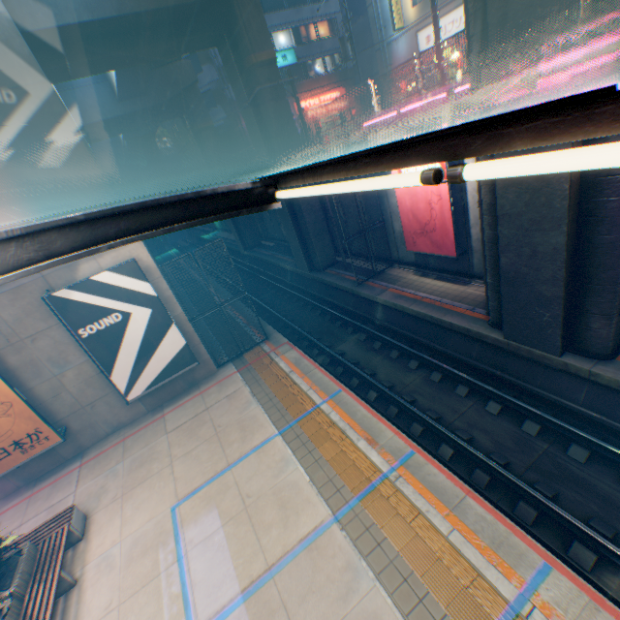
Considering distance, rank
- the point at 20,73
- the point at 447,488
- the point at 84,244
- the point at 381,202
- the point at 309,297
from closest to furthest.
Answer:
the point at 84,244
the point at 447,488
the point at 20,73
the point at 381,202
the point at 309,297

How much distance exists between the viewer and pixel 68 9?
10.8 meters

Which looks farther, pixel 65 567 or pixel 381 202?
pixel 381 202

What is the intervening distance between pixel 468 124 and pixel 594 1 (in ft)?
16.2

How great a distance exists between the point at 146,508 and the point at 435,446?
8011mm

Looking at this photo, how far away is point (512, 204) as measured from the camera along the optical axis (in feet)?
24.1

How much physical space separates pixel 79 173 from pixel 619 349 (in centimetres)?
1566

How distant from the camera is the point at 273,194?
3.47m

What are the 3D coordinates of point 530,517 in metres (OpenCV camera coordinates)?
(4.60, 4.34, 6.47)

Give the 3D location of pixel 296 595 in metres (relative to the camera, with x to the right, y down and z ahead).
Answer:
(-0.24, 5.19, 5.64)

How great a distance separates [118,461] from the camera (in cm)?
1028

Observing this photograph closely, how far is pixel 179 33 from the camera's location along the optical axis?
13.6 metres

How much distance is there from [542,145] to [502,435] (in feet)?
29.7

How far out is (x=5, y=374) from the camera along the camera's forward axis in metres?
9.72

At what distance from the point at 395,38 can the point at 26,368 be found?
31.9 metres

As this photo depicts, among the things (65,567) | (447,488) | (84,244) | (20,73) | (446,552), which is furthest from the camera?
(20,73)

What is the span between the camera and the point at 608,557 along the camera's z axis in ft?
18.6

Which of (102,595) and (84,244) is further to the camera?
(102,595)

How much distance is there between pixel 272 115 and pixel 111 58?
22.7ft

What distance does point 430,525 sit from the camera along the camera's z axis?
591cm

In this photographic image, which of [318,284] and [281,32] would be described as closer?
[318,284]

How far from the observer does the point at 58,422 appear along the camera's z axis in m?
10.8

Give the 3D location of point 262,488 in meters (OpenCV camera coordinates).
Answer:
(-1.19, 4.45, 7.72)
